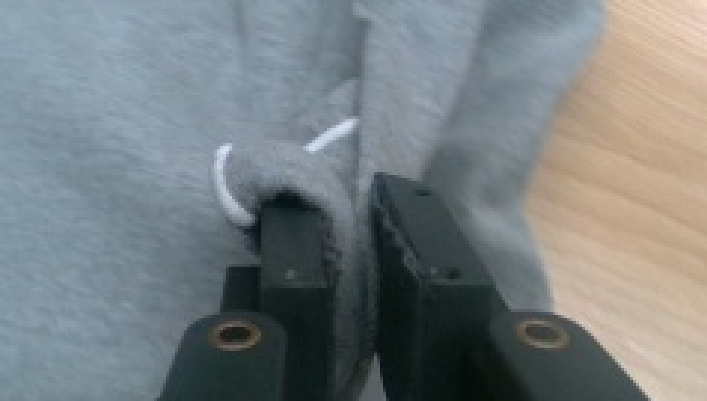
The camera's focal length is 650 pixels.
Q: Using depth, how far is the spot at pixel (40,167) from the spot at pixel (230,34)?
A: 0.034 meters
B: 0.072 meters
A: B
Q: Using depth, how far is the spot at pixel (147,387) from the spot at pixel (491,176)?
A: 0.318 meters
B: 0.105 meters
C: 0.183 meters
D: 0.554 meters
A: B
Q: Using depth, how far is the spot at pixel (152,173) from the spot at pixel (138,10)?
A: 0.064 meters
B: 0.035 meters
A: A
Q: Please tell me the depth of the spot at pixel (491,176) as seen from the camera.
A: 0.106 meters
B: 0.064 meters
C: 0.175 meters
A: C
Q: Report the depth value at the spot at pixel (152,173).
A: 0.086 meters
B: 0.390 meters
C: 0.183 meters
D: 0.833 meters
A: C
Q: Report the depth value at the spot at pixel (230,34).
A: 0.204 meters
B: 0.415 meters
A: A
